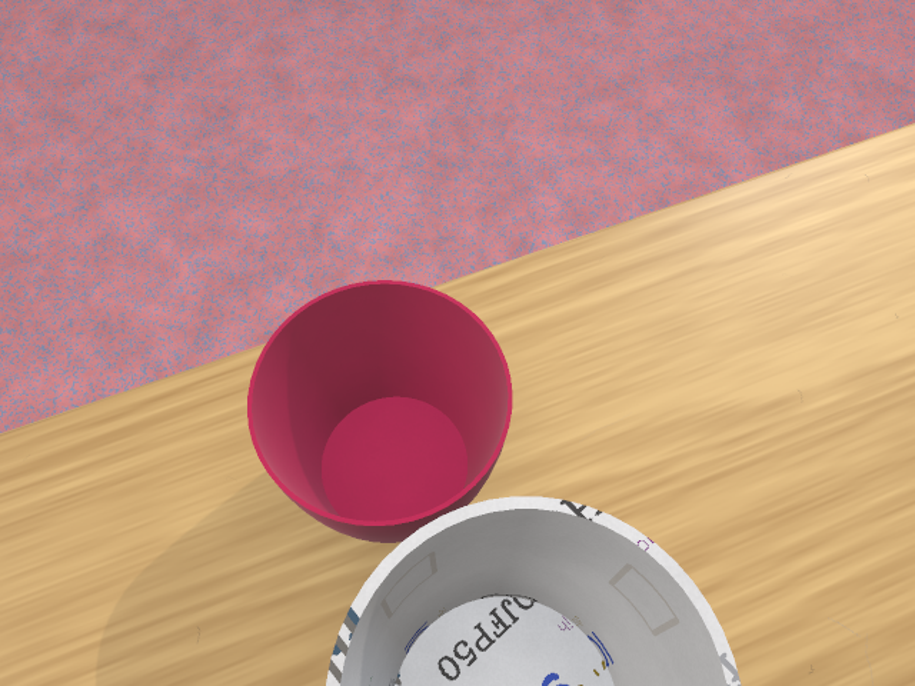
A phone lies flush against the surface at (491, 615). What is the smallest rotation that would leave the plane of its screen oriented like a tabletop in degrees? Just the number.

0

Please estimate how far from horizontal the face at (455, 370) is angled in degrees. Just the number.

80

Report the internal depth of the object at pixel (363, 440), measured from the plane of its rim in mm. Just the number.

63

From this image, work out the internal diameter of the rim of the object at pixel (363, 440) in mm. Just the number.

70

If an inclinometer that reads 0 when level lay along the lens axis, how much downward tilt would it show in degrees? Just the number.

64

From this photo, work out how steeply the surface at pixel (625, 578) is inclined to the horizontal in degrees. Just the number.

89

